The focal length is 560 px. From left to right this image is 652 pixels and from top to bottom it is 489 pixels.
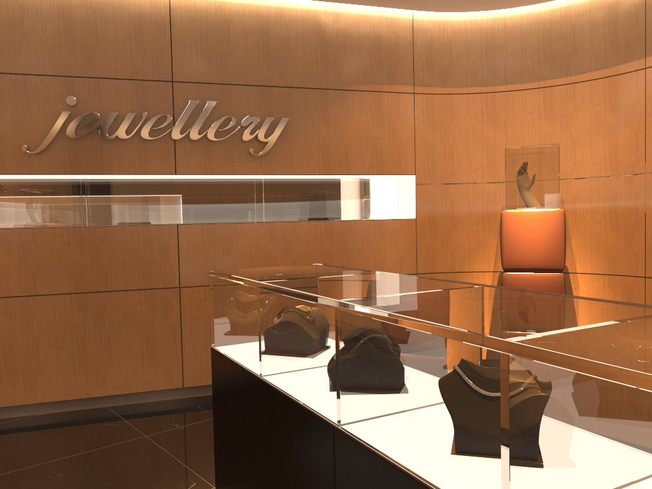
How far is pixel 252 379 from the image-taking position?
7.41 feet

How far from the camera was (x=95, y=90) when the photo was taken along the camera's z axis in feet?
14.4

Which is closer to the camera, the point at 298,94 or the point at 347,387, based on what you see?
the point at 347,387

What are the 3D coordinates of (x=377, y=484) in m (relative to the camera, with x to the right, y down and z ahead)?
(0.13, 0.62, 1.46)

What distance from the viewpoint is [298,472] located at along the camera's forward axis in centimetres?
190

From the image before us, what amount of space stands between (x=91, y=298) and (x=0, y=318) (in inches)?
25.4

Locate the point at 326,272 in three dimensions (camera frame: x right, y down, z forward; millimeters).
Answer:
(4, 125, 2499)

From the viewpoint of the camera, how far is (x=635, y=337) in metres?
1.06

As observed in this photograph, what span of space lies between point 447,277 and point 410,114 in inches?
61.5

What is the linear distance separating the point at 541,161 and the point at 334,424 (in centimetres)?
337

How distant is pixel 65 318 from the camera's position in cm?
437

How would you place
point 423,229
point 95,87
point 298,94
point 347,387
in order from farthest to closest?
1. point 423,229
2. point 298,94
3. point 95,87
4. point 347,387

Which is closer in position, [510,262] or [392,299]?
[392,299]

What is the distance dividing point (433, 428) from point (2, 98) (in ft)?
13.8

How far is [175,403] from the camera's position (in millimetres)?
4578

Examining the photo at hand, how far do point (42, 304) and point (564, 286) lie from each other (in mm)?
4002

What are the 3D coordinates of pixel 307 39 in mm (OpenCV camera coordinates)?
(-162, -1765, 4867)

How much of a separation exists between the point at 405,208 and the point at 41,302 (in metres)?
3.14

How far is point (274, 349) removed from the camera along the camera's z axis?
206cm

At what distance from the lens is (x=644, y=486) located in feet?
2.72

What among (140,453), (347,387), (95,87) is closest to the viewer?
(347,387)

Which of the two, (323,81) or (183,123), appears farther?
(323,81)

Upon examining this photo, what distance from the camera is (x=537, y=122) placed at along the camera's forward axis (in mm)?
5110
